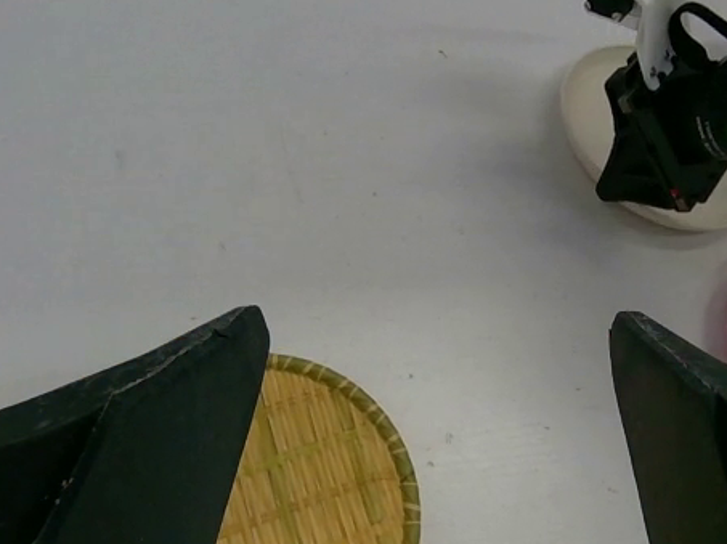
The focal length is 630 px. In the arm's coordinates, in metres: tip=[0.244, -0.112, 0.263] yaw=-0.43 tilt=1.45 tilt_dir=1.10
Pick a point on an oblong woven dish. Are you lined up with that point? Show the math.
Oblong woven dish: pixel (318, 539)
Spot straight below the gripper: (324, 504)
Gap right in the picture ≈ -0.002 m
Gap up in the picture ≈ -0.018 m
Picture right, in the arm's axes = (cos(yaw), sin(yaw)) = (cos(-0.43), sin(-0.43)) = (0.909, -0.417)
Picture up, in the arm's axes = (-sin(yaw), cos(yaw)) = (0.417, 0.909)
Move = gap right × picture right + gap up × picture up = -0.002 × (0.909, -0.417) + (-0.018) × (0.417, 0.909) = (-0.009, -0.016) m
Goal = tip + move = (0.244, -0.112) + (-0.009, -0.016) = (0.235, -0.128) m
Distance to move = √((-0.009)² + (-0.016)²) = 0.018 m
Lined up (within 0.02 m)? 0.018 < 0.02, so yes
